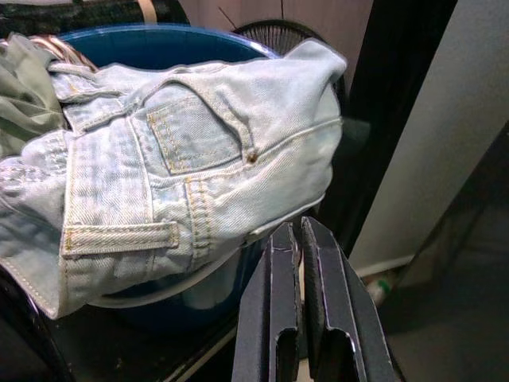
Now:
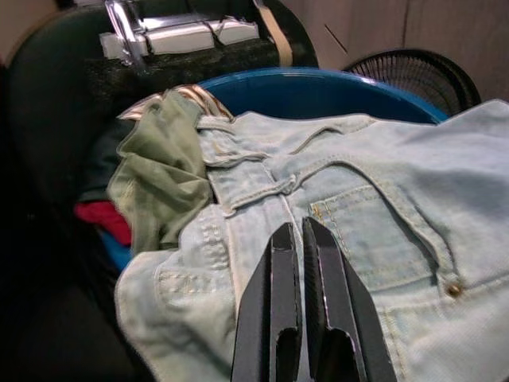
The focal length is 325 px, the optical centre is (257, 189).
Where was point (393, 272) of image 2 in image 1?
[208, 153]
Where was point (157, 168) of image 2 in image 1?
[2, 99]
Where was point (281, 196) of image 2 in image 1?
[127, 116]
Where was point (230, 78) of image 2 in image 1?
[91, 32]
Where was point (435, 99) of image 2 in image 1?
hidden
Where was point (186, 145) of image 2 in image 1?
[36, 83]
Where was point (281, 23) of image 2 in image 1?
out of view
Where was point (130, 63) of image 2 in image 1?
out of view
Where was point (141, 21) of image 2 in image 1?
out of view
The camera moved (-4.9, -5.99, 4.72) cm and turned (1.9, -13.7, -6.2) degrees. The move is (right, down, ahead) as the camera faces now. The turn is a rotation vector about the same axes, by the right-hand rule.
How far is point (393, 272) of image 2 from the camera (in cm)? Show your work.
Match in image 1: (208, 153)
Lens distortion: small
Without the rotation = (208, 153) rotated by (-1.9, 13.7, 6.2) degrees = (290, 163)
Parallax in y = 163 - 272 = -109 px
Pixels from centre = 163 - 189 = -26 px
Depth = (focal length × move down - pixels from centre × move ahead) / parallax = (325 × (-5.99) - (-26) × 4.72) / (-109) = (-1946.75 - (-122.72)) / (-109) = -1824.03 / (-109) = 16.7 cm
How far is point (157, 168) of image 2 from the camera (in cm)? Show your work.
Match in image 1: (2, 99)
Lens distortion: small
Without the rotation = (2, 99) rotated by (-1.9, 13.7, 6.2) degrees = (119, 102)
Parallax in y = 102 - 168 = -66 px
Pixels from centre = 102 - 189 = -87 px
Depth = (focal length × move down - pixels from centre × move ahead) / parallax = (325 × (-5.99) - (-87) × 4.72) / (-66) = (-1946.75 - (-410.64)) / (-66) = -1536.11 / (-66) = 23.3 cm
